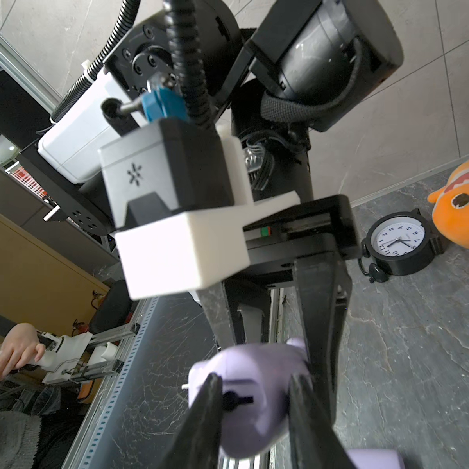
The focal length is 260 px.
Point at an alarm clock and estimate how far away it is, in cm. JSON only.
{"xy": [401, 243], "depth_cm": 44.8}
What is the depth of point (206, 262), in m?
0.078
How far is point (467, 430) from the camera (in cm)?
29.3
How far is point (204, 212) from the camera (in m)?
0.081
